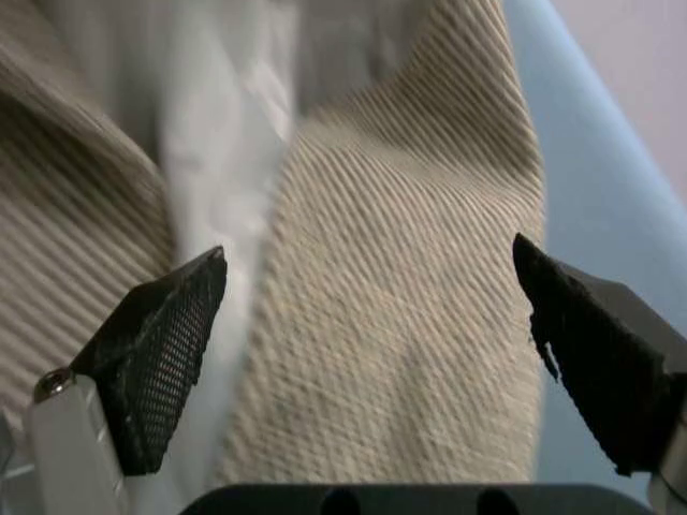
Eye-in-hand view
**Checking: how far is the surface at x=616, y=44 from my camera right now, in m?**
0.485 metres.

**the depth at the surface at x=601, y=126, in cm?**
39.2 centimetres.

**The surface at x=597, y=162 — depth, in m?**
0.389 metres.

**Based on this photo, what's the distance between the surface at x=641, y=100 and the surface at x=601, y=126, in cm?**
15.4 centimetres.

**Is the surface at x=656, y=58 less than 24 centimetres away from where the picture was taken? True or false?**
False.

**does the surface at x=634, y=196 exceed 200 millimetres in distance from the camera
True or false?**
True.

